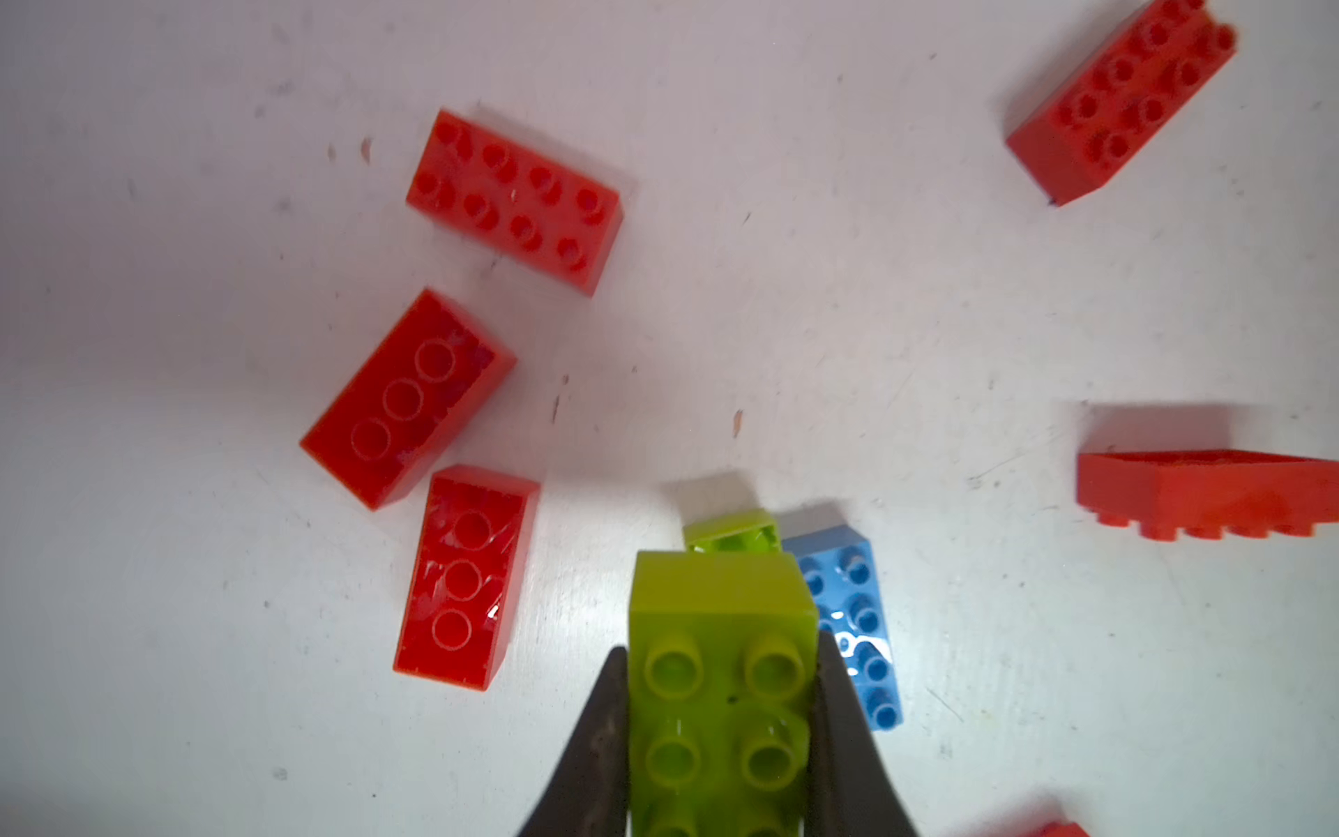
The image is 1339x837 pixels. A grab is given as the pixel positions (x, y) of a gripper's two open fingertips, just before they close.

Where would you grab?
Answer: [[305, 409], [551, 359]]

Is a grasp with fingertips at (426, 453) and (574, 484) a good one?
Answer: No

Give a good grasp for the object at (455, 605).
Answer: [[407, 545], [554, 580]]

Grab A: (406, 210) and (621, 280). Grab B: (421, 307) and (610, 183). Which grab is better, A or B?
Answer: A

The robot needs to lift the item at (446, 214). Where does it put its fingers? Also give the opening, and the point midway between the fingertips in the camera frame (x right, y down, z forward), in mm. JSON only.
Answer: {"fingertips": [[495, 290], [556, 137]], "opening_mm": 55, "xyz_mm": [-52, -66, 166]}

